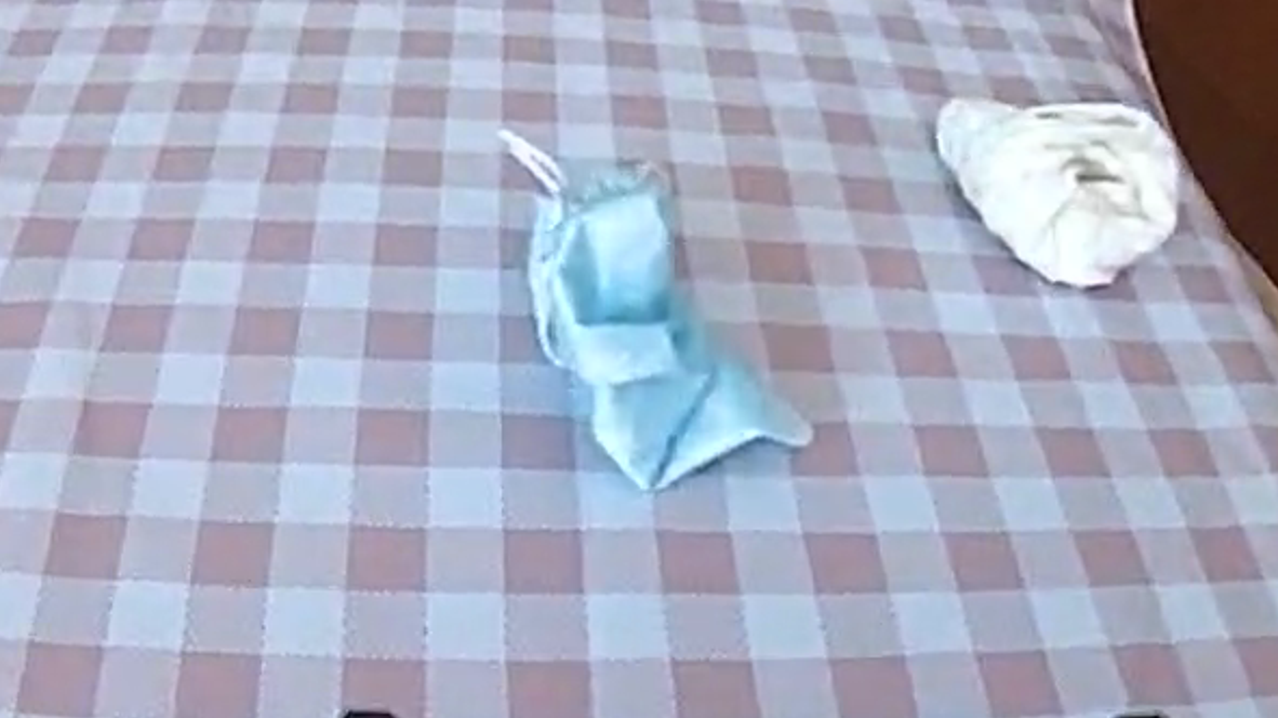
Which is horizontally closer to the image's left edge, the crumpled pale-blue face mask or the wadded white paper ball? Answer: The crumpled pale-blue face mask
If the wadded white paper ball were nudged away from the picture's centre line, which way would it travel, left or right? Answer: Right
Would a line sliding down from the top of the photo reach the crumpled pale-blue face mask before the wadded white paper ball? Answer: No
